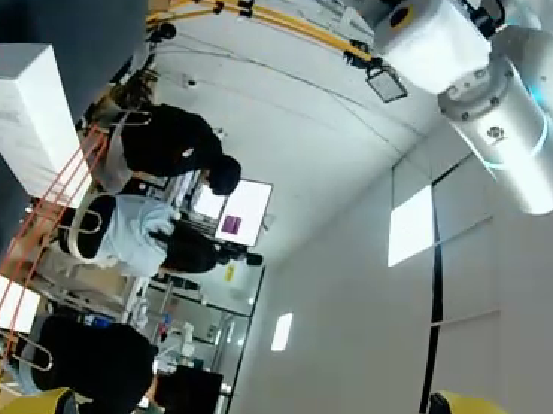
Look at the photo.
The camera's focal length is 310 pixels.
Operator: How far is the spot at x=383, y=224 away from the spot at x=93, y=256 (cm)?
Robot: 268.9 cm
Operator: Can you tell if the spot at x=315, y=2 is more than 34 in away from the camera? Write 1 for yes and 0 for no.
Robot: 1
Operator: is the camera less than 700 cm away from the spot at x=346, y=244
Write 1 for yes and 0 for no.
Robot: 1
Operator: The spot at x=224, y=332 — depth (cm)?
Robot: 562.4 cm
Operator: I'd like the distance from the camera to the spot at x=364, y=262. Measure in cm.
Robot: 317.9 cm
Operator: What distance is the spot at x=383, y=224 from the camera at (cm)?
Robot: 310.5 cm
